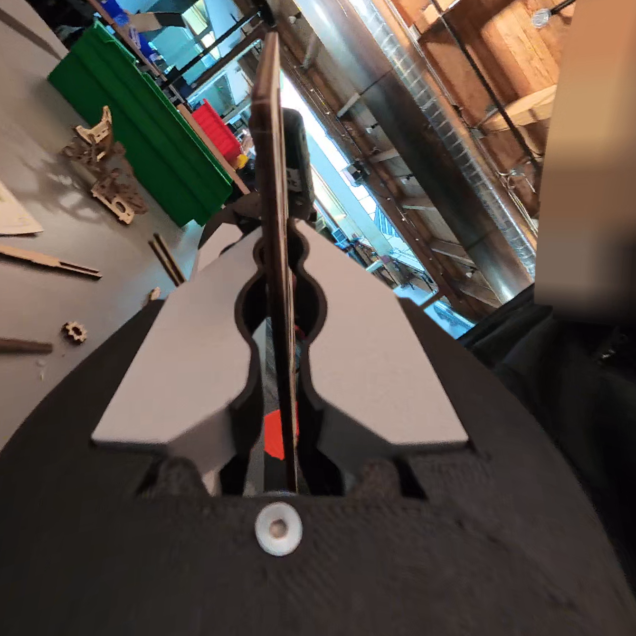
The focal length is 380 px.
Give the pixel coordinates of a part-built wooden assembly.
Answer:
[107,162]

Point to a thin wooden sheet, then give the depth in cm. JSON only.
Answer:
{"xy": [272, 128], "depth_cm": 6.9}

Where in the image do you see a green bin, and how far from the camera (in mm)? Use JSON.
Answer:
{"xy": [140, 128], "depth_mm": 478}

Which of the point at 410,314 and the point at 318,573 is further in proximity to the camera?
the point at 410,314

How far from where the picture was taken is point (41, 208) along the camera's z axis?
24.9 centimetres

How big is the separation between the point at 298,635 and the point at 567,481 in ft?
0.149

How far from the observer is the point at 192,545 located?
0.167 feet

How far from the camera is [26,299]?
0.189 metres

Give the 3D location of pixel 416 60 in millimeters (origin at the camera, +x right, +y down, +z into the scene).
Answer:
(941, -2521, 3474)

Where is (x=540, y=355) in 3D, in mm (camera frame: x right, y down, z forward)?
(163, 22, 312)

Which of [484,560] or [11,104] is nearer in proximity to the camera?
[484,560]

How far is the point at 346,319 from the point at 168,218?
0.519 metres

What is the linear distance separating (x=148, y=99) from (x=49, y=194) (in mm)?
279

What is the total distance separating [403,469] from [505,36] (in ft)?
14.723

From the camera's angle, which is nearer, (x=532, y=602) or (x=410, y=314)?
(x=532, y=602)

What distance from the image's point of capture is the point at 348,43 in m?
3.825

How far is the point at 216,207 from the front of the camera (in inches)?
21.47

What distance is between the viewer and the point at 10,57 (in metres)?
0.366

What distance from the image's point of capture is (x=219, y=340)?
82 mm

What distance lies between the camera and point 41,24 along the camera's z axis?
58.8 cm
